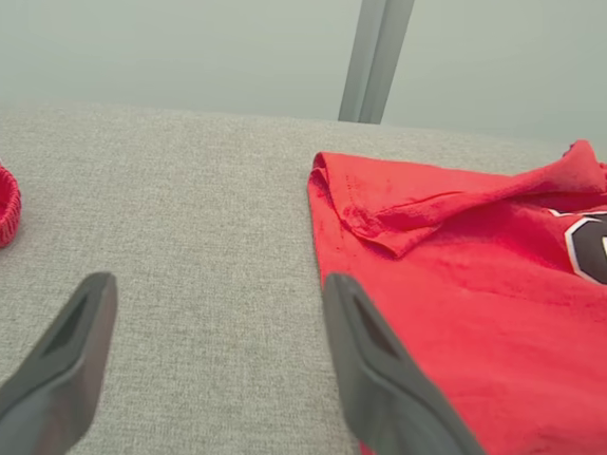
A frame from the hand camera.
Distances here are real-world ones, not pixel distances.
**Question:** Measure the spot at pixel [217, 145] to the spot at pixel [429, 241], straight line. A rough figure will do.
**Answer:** 173mm

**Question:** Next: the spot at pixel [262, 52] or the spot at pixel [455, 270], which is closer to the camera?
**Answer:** the spot at pixel [455, 270]

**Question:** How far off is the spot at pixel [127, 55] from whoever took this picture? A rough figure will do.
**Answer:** 721mm

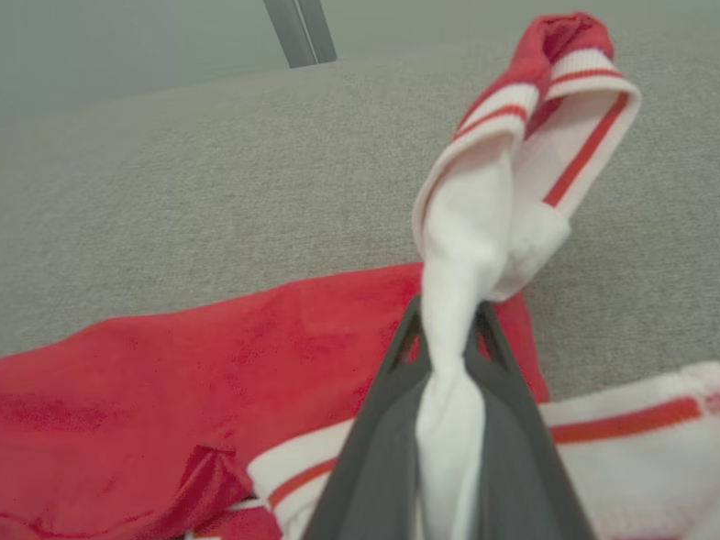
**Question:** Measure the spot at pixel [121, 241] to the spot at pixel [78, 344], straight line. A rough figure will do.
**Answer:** 74mm

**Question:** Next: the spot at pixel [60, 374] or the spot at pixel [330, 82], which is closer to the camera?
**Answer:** the spot at pixel [60, 374]

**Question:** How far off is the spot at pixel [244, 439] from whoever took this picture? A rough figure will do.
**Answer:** 131mm

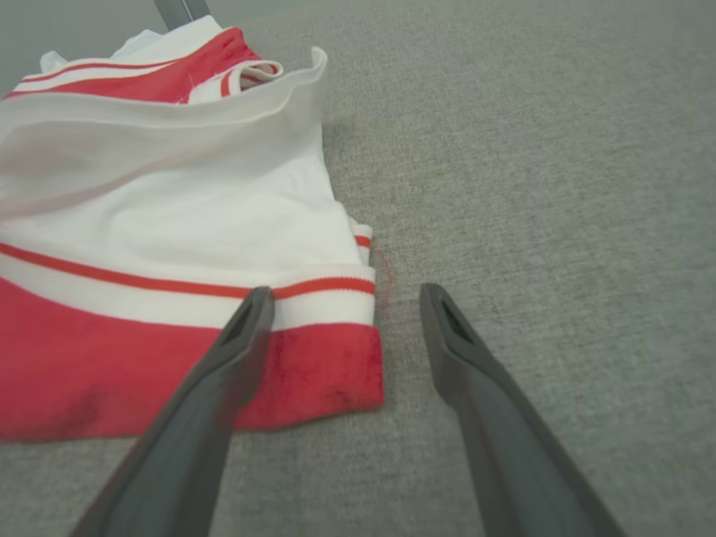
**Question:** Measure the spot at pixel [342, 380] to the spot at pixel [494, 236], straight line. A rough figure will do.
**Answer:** 66mm

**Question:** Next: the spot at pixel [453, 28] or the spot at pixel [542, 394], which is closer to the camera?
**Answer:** the spot at pixel [542, 394]

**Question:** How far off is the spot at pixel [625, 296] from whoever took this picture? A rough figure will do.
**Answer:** 105mm

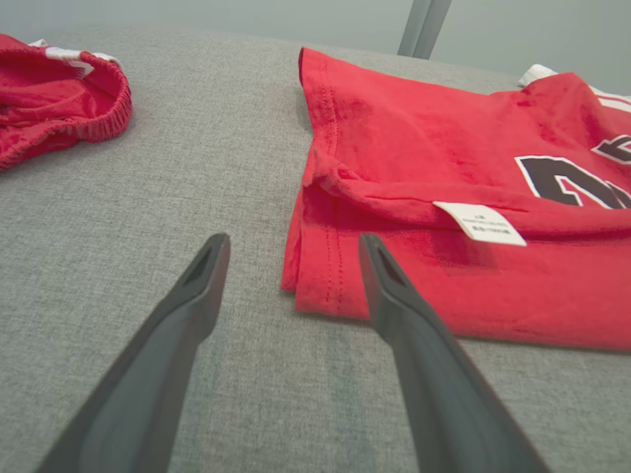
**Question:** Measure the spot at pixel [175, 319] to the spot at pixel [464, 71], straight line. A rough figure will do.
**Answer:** 378mm

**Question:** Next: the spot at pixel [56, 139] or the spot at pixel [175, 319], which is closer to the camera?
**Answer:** the spot at pixel [175, 319]

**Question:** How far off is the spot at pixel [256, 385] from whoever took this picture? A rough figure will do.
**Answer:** 118mm

